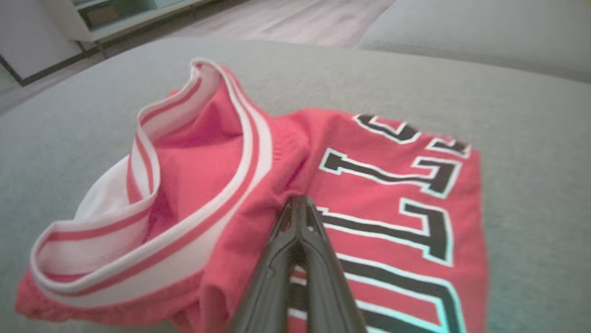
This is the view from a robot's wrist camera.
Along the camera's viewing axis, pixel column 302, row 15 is 1.941 metres out.
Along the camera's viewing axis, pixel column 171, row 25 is 2.004 metres out.
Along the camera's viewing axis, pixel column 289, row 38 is 1.576 metres out.
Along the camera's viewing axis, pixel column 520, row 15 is 0.451 metres out.
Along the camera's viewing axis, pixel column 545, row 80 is 0.233 metres out.
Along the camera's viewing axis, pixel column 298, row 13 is 2.037 metres out.
